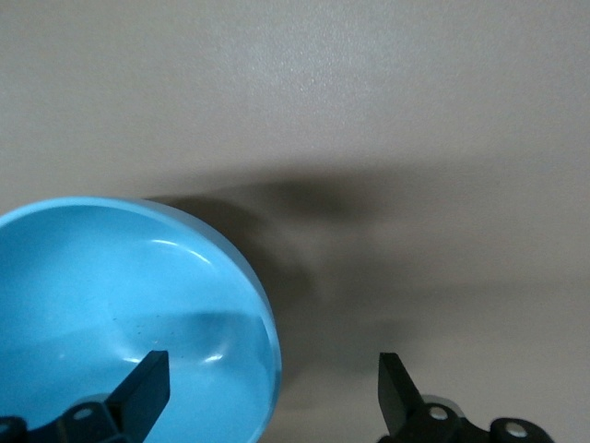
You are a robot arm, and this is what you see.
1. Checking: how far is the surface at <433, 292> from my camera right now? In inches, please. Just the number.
7.3
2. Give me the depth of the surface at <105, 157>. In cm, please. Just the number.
17.4
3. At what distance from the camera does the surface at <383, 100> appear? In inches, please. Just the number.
6.4
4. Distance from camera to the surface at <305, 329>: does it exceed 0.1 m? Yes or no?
Yes.
